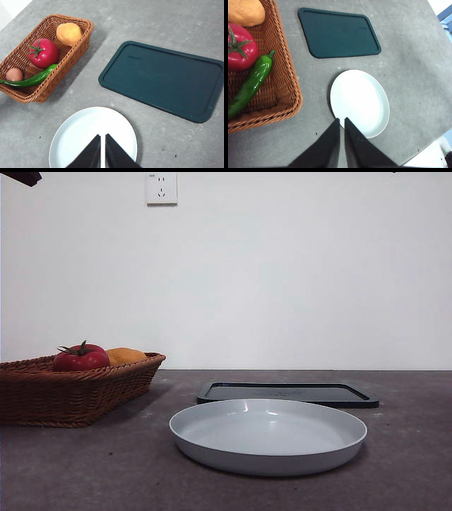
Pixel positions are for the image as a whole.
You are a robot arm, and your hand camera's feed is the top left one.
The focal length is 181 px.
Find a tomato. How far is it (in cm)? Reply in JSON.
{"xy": [44, 54], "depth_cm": 49.0}
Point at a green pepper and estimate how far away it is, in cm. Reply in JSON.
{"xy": [30, 79], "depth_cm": 49.0}
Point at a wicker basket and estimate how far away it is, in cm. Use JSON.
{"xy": [79, 42], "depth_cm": 47.8}
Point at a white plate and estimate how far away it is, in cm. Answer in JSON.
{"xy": [79, 138], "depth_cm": 40.1}
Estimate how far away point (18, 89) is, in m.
0.498
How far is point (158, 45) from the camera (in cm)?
49.2
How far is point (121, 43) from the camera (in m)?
0.519
